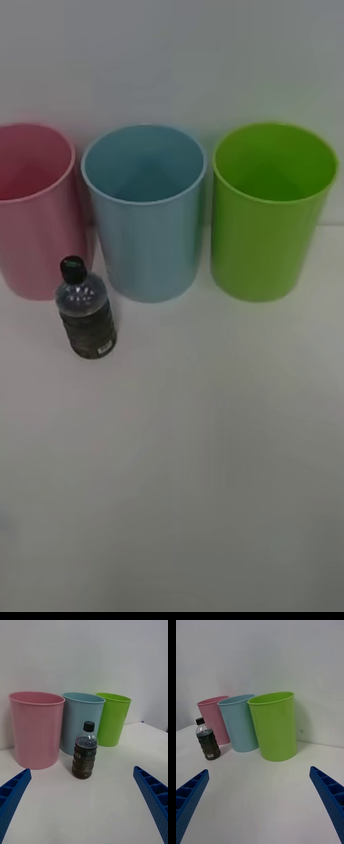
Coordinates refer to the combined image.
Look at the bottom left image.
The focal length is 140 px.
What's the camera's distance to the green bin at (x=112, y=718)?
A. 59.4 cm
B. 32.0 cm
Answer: A.
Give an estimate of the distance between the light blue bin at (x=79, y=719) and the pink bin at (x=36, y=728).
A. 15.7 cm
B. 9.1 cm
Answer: A.
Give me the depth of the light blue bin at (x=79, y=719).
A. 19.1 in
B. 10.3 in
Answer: A.
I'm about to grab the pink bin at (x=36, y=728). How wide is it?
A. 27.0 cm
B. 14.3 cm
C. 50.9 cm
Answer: B.
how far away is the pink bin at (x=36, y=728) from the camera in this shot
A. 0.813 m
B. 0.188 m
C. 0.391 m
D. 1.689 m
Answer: C.
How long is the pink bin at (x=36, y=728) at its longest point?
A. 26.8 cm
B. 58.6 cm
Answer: A.
